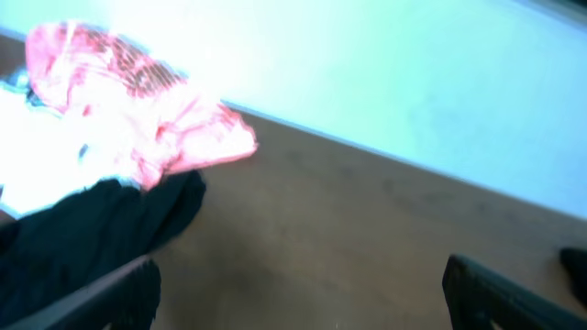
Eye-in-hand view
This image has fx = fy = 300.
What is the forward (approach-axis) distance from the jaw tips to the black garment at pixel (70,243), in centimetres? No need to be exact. about 16 centimetres
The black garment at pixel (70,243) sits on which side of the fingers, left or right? left
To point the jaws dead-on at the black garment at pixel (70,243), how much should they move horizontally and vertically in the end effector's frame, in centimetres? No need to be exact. 23 centimetres to the left / 13 centimetres down
